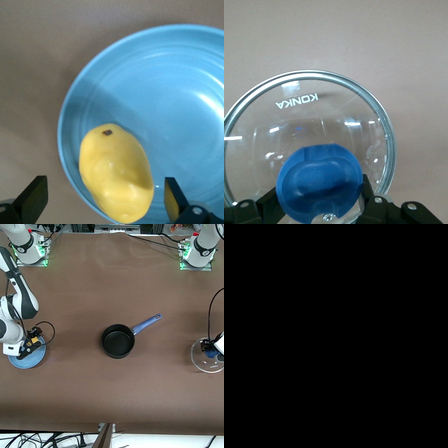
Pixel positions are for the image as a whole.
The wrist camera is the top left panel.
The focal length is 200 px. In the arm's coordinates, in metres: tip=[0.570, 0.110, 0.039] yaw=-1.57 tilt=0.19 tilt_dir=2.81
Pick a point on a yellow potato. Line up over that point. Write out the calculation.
Yellow potato: at (117, 172)
Going straight down, the gripper lands at: (107, 181)
Error right in the picture ~ 0.009 m
Error up in the picture ~ 0.020 m
Picture right, in the arm's axes = (cos(yaw), sin(yaw)) = (cos(-1.57), sin(-1.57)) = (0.001, -1.000)
Picture up, in the arm's axes = (-sin(yaw), cos(yaw)) = (1.000, 0.001)
Move = error right * picture right + error up * picture up = 0.009 * (0.001, -1.000) + 0.020 * (1.000, 0.001) = (0.020, -0.009) m
New position = tip + move = (0.570, 0.110) + (0.020, -0.009) = (0.590, 0.101) m
Distance to move = sqrt(0.020**2 + (-0.009)**2) = 0.022 m
Lined up before moving (within 0.02 m)? 0.022 >= 0.02, so no
